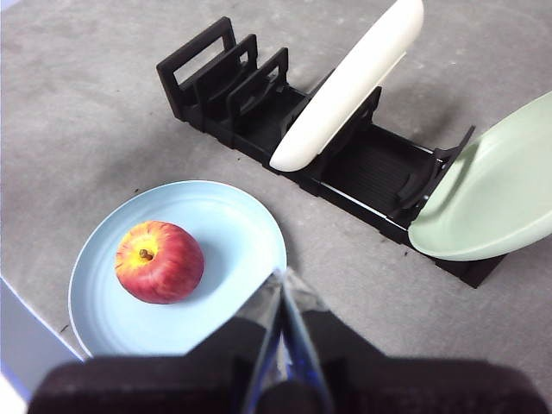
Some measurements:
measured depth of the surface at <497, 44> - 55.2 centimetres
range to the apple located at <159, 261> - 31.9 centimetres
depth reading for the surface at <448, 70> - 52.7 centimetres
